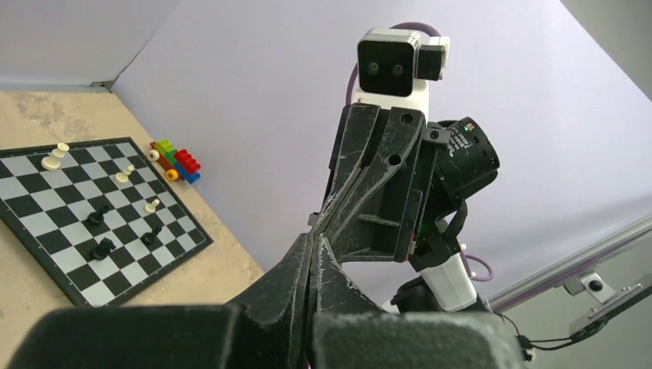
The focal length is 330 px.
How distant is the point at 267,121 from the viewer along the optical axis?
0.82 meters

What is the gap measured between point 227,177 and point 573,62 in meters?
0.82

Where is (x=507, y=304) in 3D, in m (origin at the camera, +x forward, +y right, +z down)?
(0.764, 0.412, 0.272)

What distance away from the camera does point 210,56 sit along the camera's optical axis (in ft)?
2.65

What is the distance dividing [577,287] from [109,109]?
116.3 cm

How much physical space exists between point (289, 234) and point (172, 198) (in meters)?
0.30

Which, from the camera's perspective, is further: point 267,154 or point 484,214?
point 267,154

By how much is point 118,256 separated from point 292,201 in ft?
1.32

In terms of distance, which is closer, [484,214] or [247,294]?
[247,294]

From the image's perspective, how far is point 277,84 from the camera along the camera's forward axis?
2.594 feet

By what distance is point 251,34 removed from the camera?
2.541 feet

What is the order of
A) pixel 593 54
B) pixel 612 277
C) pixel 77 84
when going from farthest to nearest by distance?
pixel 612 277, pixel 77 84, pixel 593 54

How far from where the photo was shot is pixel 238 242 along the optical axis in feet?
2.91

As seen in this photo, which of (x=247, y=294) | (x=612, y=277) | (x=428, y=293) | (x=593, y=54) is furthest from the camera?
(x=612, y=277)

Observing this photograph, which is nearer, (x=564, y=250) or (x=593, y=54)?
(x=593, y=54)

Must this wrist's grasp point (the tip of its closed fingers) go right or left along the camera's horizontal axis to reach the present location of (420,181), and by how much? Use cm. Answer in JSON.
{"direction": "right", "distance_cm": 7.1}

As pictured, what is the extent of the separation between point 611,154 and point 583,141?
62 mm

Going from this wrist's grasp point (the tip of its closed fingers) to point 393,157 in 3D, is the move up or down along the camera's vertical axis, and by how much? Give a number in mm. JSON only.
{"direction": "up", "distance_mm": 42}

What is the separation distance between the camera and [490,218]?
0.76m

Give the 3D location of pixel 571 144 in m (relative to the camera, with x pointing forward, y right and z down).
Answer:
(0.690, 0.508, -0.091)

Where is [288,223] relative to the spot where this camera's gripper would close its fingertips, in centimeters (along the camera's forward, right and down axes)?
(72.3, -10.4, 7.0)

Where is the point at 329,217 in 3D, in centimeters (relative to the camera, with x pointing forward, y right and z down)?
(16.7, -0.1, 1.5)

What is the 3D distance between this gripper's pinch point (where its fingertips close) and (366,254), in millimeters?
59

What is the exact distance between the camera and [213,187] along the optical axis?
891 mm

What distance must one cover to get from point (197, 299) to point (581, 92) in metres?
0.89

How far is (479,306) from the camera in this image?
493 millimetres

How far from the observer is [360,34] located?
0.73 meters
